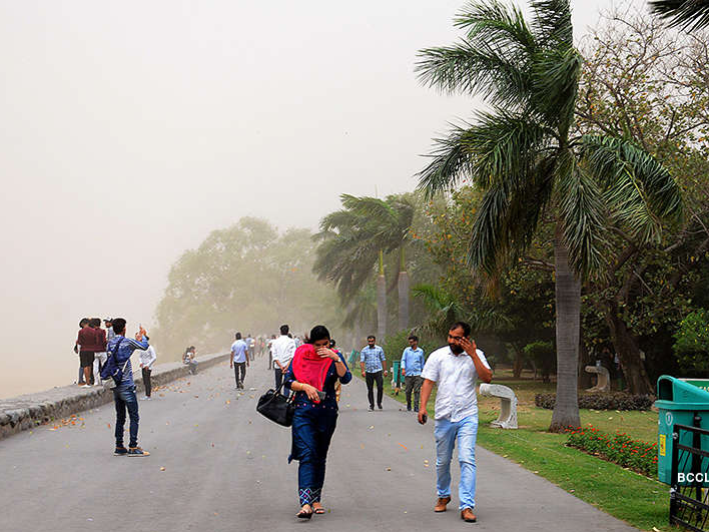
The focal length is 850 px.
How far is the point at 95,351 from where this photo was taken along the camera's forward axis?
24667mm

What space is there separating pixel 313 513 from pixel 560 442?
8189mm

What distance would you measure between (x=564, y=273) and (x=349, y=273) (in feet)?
87.9

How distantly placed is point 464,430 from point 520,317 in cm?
2639

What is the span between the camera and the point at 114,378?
13.0m

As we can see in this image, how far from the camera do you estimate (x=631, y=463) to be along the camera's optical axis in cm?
1196

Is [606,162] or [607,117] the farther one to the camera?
[607,117]

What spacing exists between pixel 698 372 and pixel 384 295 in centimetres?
1851

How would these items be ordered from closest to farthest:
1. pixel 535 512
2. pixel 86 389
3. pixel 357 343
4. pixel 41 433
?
pixel 535 512
pixel 41 433
pixel 86 389
pixel 357 343

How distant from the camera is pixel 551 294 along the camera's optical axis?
1207 inches

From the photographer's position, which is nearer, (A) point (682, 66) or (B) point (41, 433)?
(B) point (41, 433)

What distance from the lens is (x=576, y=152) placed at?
17762mm

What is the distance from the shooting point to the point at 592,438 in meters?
14.8

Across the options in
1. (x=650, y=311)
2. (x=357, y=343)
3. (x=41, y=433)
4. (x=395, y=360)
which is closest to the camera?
(x=41, y=433)

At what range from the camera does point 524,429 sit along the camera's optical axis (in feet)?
59.6

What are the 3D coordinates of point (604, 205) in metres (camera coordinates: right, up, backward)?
(5.06, 1.22, -17.17)

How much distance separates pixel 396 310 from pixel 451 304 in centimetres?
2486

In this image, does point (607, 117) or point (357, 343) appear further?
point (357, 343)

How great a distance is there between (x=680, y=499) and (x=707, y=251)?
21.1 metres

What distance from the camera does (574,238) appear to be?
15.9 m

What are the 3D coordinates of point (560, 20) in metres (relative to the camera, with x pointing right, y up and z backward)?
(4.34, 5.17, -17.85)

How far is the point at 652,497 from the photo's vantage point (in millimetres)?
9458

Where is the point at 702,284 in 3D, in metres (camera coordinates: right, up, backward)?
(11.32, -0.59, -27.58)
